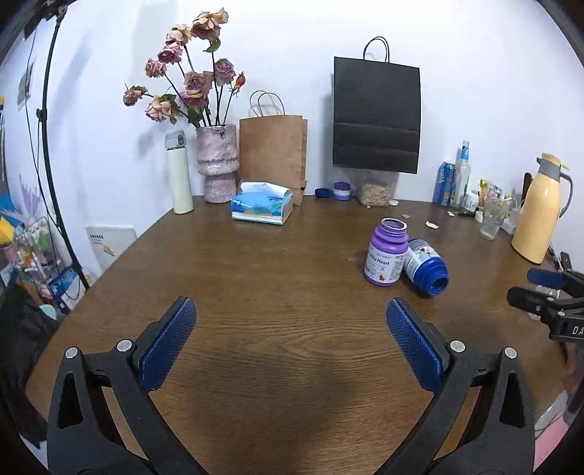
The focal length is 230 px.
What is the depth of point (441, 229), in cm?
53.0
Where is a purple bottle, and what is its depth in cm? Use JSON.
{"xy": [386, 257], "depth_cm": 31.0}
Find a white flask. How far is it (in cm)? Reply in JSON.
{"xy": [179, 173], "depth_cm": 54.8}
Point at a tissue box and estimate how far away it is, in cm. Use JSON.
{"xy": [262, 206], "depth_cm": 51.6}
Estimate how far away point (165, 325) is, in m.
0.077
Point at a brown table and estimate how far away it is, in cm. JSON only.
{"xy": [256, 278], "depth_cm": 35.7}
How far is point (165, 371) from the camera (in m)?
0.067
